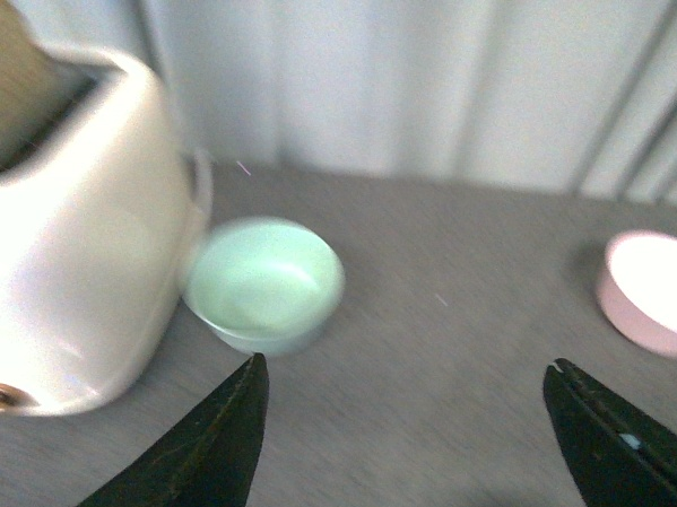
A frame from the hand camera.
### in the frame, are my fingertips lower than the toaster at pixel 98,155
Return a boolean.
True.

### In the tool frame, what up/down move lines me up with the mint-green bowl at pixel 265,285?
Down by 0.142 m.

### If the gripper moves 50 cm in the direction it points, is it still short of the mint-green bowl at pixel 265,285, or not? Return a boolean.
false

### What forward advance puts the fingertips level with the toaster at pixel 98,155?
About 0.190 m.

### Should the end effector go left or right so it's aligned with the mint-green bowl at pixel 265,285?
Left!

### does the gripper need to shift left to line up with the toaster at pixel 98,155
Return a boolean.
true

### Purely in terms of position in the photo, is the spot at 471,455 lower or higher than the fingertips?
Lower.

